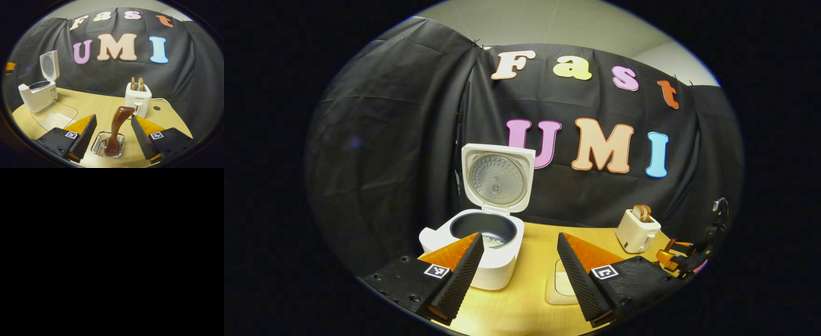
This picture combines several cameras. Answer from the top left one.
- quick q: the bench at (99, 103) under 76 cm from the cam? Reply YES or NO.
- YES
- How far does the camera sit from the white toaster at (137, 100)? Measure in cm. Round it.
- 29 cm
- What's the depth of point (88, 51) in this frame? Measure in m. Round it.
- 0.66 m
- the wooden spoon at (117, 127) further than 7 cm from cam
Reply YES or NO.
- YES
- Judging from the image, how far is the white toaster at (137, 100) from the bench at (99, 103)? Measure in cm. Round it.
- 29 cm
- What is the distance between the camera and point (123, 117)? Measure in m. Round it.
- 0.12 m
